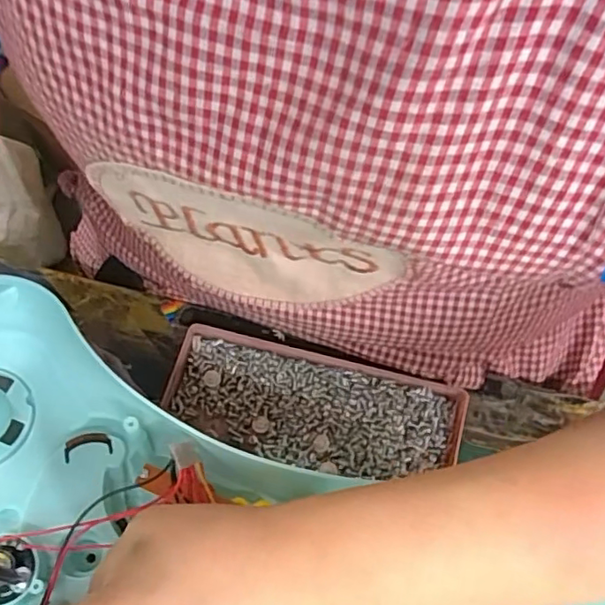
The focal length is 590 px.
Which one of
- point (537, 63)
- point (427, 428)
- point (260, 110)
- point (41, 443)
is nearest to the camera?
point (537, 63)

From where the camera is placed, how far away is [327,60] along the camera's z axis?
16.3 centimetres

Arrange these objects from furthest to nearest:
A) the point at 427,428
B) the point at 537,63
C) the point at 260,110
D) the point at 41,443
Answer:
the point at 427,428
the point at 41,443
the point at 260,110
the point at 537,63

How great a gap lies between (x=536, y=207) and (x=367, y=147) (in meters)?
0.051

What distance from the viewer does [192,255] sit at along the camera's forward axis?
0.276 m

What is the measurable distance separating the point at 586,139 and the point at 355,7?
65 millimetres

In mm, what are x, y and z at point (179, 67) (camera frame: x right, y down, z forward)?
(-35, -61, 174)

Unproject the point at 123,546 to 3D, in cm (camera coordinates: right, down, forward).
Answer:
(-6.2, 8.5, 18.5)

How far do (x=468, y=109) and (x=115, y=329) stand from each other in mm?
255

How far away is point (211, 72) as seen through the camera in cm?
17.3

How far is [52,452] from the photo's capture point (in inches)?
10.31

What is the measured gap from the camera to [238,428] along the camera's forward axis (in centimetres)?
31.8

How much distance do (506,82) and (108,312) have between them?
0.880ft

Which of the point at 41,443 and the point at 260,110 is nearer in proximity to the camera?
the point at 260,110

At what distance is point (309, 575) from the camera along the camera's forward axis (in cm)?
16.8

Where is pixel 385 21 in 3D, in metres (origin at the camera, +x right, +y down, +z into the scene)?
(0.018, -0.061, 0.151)

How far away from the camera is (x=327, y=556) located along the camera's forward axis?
17.0 centimetres

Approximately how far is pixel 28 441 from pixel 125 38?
0.186 metres

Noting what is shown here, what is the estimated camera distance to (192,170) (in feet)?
0.640

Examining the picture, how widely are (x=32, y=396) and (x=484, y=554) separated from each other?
222 millimetres

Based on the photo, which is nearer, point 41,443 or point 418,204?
point 418,204

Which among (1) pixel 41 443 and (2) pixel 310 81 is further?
(1) pixel 41 443

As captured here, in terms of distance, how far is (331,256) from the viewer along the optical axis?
24.3 cm
